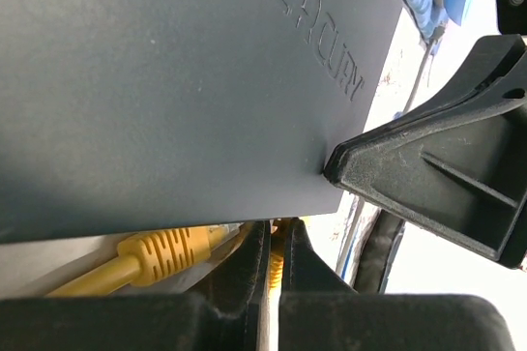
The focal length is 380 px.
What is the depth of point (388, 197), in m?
0.137
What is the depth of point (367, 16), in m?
0.127
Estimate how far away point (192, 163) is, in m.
0.060
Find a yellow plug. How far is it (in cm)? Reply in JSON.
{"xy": [151, 256], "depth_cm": 8.4}
